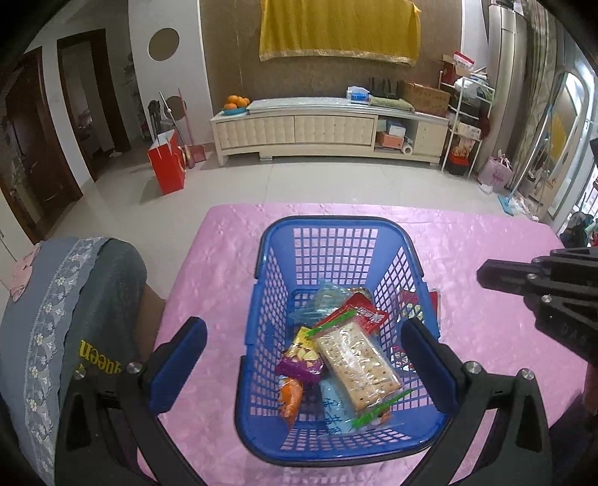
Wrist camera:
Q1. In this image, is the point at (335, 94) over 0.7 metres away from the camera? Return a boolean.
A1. True

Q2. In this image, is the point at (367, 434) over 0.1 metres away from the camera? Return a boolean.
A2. True

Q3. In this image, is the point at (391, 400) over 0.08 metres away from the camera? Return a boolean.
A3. True

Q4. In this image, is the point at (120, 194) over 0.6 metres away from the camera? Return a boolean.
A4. True

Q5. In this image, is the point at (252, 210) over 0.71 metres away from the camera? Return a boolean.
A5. False

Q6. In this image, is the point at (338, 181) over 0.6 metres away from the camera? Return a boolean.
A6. True

